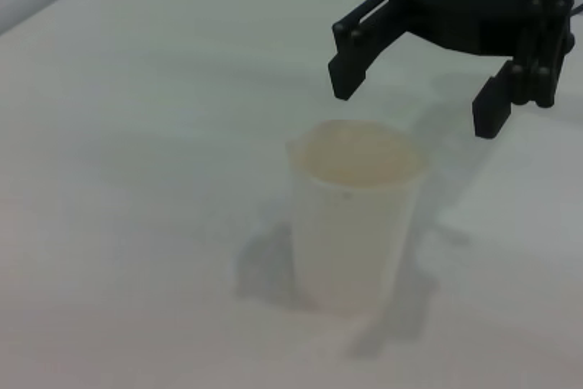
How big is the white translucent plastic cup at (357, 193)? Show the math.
Real span ≈ 9.9 cm
Edge pixels: (357, 120), (357, 314)
Span in pixels = 314 - 120 = 194 px
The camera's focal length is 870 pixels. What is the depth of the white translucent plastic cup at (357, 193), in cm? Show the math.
Distance from the camera = focal length × real span / span in pixels = 870 × 9.9 / 194 = 44.4 cm
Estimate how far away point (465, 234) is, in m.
0.525
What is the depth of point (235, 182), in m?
0.561
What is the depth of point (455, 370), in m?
0.418
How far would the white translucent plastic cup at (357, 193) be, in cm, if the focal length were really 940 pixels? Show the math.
Distance from the camera = focal length × real span / span in pixels = 940 × 9.9 / 194 = 48.0 cm
